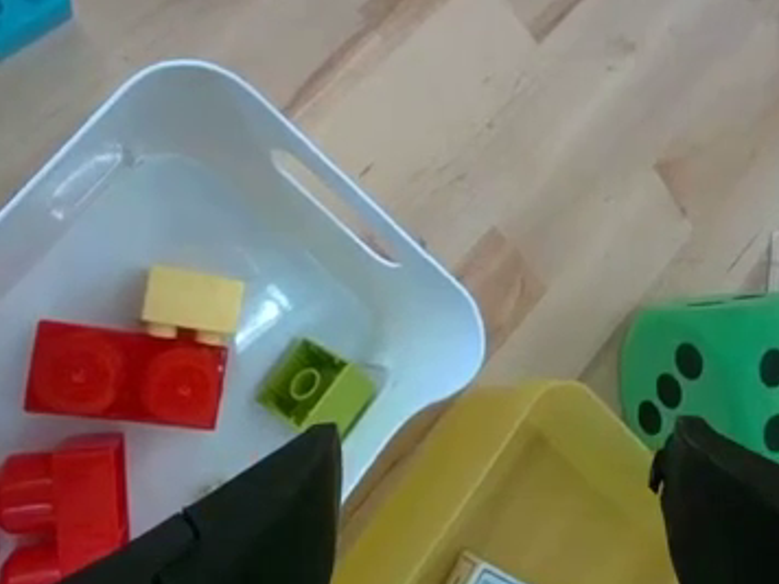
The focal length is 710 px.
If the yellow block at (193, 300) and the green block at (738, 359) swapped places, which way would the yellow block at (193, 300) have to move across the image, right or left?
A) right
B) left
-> A)
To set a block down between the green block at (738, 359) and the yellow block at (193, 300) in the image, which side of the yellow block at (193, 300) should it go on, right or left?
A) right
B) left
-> A)
